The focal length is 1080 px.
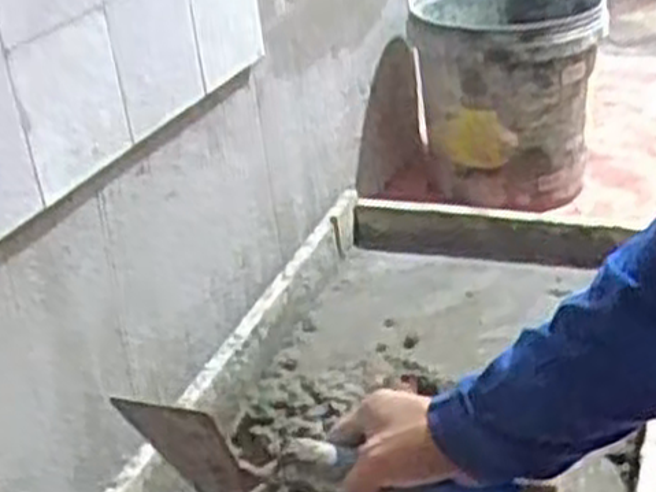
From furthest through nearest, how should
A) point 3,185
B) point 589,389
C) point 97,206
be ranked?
point 97,206, point 3,185, point 589,389

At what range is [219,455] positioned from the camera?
0.717 meters

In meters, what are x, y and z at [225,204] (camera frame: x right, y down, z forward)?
(-0.126, -0.050, 1.333)

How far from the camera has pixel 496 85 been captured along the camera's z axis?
142.6 centimetres

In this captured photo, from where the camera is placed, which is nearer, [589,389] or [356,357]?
[589,389]

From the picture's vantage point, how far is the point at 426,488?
2.180 ft

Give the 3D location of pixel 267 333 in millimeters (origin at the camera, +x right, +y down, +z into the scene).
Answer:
(-74, 107, 1326)

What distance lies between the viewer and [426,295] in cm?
141.7

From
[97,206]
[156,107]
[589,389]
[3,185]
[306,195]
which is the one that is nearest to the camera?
[589,389]

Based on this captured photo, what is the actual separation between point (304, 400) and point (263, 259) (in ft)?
0.907

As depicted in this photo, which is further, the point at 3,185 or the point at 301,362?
the point at 301,362

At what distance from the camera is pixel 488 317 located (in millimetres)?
1349

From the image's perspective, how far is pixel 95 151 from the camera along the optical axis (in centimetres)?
106.5

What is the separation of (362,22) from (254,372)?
51.8 centimetres

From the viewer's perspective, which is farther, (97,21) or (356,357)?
(356,357)

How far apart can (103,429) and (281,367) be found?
257 mm

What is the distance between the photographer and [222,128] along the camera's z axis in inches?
50.09

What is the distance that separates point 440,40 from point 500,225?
26.9 centimetres

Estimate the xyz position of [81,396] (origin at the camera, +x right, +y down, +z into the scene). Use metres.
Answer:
(-0.254, 0.156, 1.122)

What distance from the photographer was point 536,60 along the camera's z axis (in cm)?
143.3

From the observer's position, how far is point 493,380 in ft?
2.038

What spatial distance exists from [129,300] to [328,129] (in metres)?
0.465

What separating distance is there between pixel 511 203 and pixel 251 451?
0.547 m
